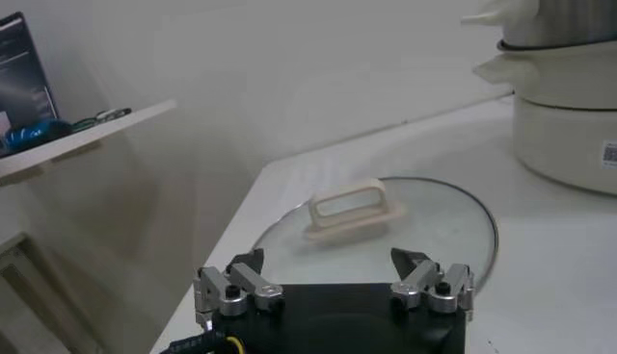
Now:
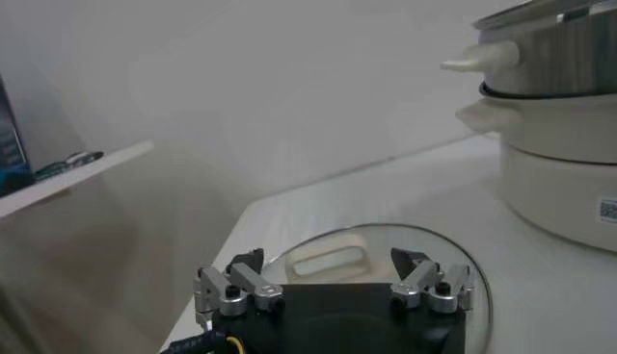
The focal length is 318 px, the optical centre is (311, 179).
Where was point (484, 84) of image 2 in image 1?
[502, 41]
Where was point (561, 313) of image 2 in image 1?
[559, 243]
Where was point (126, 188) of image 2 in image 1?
[148, 146]
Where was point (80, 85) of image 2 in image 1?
[104, 43]
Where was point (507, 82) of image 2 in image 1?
[525, 34]
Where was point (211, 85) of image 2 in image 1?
[231, 45]
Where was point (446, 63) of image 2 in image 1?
[467, 18]
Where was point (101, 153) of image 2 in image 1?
[129, 109]
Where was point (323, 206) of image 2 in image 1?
[338, 164]
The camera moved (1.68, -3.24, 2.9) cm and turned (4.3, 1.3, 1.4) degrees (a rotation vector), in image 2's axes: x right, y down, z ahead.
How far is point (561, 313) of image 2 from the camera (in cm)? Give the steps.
Same point in image 1: (559, 243)
Lens distortion: small
Corrected for the turn = (559, 243) rotated by (-4.3, -1.3, -1.4) degrees = (553, 261)
Shift in y = 261 - 313 = -52 px
Pixels from centre = 261 - 179 = 82 px
Depth = (focal length × move down - pixels from centre × move ahead) / shift = (318 × (-3.24) - 82 × 2.9) / (-52) = (-1030.32 - 237.8) / (-52) = -1268.12 / (-52) = 24.4 cm
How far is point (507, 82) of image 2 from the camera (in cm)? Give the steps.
Same point in image 1: (525, 34)
Lens distortion: small
Corrected for the turn = (525, 34) rotated by (-4.3, -1.3, -1.4) degrees = (505, 59)
Shift in y = 59 - 82 = -23 px
Pixels from centre = 59 - 179 = -120 px
Depth = (focal length × move down - pixels from centre × move ahead) / shift = (318 × (-3.24) - (-120) × 2.9) / (-23) = (-1030.32 - (-348)) / (-23) = -682.32 / (-23) = 29.7 cm
